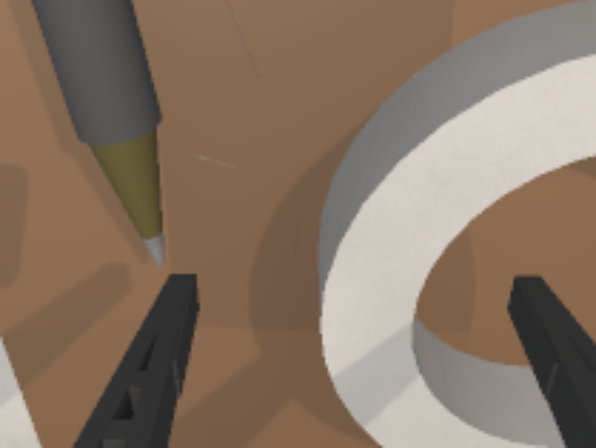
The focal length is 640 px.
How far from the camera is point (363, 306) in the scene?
0.122 metres

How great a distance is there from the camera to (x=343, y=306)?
122 millimetres

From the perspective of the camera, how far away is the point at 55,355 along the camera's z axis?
16.3 cm

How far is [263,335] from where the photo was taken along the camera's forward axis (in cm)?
15.9

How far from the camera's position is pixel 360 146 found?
12.3 centimetres

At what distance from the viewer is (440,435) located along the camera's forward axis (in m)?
0.143
